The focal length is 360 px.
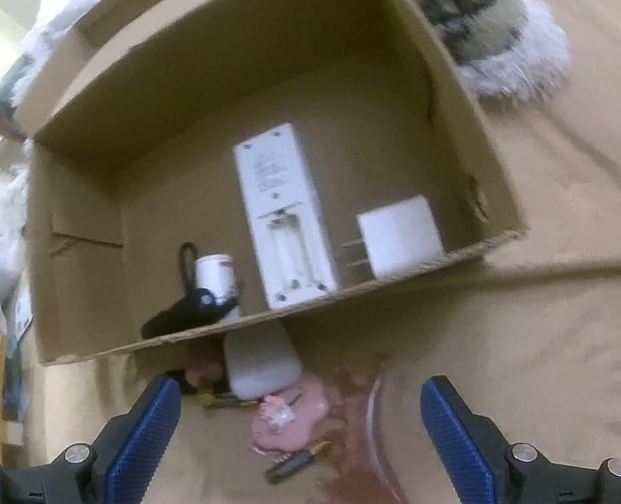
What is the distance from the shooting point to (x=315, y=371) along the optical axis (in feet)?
0.672

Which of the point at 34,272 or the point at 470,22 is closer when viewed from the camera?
the point at 34,272

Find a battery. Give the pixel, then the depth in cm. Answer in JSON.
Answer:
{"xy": [297, 459], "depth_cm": 18.1}

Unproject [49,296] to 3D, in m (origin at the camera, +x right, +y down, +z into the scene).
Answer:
(-0.185, 0.027, 0.205)

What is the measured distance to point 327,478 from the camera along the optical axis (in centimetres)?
17.1

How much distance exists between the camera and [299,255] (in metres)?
0.221

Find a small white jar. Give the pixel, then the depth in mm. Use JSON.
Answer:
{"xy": [217, 275], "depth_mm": 232}

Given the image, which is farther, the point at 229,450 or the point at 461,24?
the point at 461,24

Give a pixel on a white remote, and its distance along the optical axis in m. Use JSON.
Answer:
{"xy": [280, 208], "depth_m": 0.228}

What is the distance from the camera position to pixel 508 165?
0.697ft

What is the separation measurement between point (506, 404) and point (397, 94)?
209mm

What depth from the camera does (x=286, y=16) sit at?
0.199m

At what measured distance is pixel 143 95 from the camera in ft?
0.755

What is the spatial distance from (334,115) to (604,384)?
0.244 meters

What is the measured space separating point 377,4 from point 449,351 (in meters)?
0.221

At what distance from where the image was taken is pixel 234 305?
0.228 meters

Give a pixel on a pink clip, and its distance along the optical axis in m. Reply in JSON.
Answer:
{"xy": [286, 415], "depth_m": 0.184}

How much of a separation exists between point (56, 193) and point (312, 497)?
28.6cm

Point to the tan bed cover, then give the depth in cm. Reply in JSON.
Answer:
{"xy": [598, 290], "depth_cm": 15.6}

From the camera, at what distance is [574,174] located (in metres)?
0.191

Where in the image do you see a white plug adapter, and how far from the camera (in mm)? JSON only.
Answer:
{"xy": [400, 234], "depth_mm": 196}

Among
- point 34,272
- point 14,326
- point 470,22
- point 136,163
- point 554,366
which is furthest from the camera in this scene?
point 14,326

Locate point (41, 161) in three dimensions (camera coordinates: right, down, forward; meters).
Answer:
(-0.214, -0.079, 0.223)
